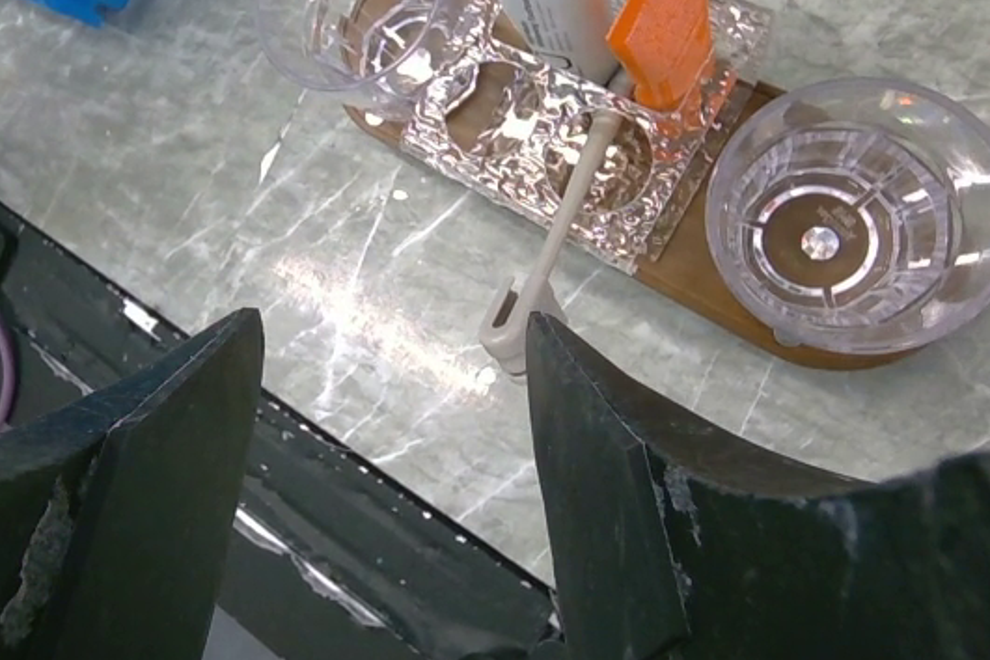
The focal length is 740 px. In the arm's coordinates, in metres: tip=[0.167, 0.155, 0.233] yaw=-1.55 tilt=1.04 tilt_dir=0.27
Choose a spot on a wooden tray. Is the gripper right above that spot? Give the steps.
Wooden tray: at (687, 275)
Where the gripper would land: (488, 327)
Offset right in the picture: about 0.046 m
Offset up in the picture: about 0.022 m
Picture right, in the arm's axes = (cos(yaw), sin(yaw)) = (cos(-1.55), sin(-1.55)) = (0.021, -1.000)
Picture up, in the arm's axes = (-sin(yaw), cos(yaw)) = (1.000, 0.021)
Move = offset right * picture right + offset up * picture up = 0.046 * (0.021, -1.000) + 0.022 * (1.000, 0.021) = (0.023, -0.046) m
Goal = tip + move = (0.167, 0.155) + (0.023, -0.046) = (0.190, 0.109) m
Distance to move = sqrt(0.023^2 + (-0.046)^2) = 0.051 m
Lined up (within 0.02 m)? 0.051 >= 0.02, so no
